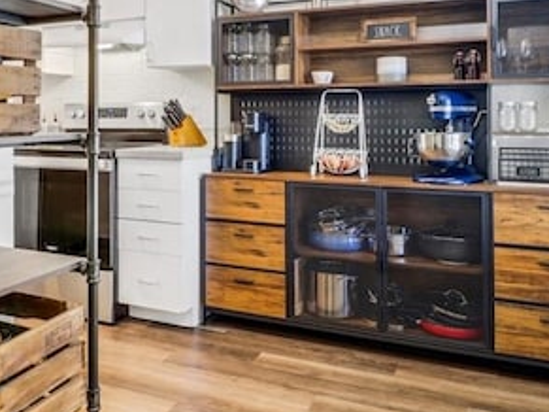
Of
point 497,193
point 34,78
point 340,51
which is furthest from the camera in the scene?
point 340,51

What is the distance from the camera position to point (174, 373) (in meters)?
2.82

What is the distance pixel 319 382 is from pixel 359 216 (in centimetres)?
89

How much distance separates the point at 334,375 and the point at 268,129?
1.43 m

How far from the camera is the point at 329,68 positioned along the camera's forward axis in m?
3.55

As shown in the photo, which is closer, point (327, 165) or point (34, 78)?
point (34, 78)

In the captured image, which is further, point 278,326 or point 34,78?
point 278,326

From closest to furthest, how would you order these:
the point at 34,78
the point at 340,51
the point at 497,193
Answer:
the point at 34,78 < the point at 497,193 < the point at 340,51

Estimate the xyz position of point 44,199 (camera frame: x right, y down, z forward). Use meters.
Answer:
(-1.31, -0.04, 3.52)

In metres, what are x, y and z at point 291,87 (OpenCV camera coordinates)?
(0.08, -0.63, 3.39)

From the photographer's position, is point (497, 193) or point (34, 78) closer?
point (34, 78)

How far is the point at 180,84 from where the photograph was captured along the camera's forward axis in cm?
383

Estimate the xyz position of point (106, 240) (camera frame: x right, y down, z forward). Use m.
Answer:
(-0.91, 0.19, 3.41)

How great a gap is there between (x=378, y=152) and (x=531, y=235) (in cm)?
92

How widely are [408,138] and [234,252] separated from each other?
1.09 metres

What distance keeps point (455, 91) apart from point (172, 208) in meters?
1.56

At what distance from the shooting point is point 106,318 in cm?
341

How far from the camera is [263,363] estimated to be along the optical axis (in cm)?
297

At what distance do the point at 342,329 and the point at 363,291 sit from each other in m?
0.22

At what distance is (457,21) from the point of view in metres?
3.32

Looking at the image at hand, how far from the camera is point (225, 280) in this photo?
3389 millimetres

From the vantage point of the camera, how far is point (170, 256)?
3.31 meters

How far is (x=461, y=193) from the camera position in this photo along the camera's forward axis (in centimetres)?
300
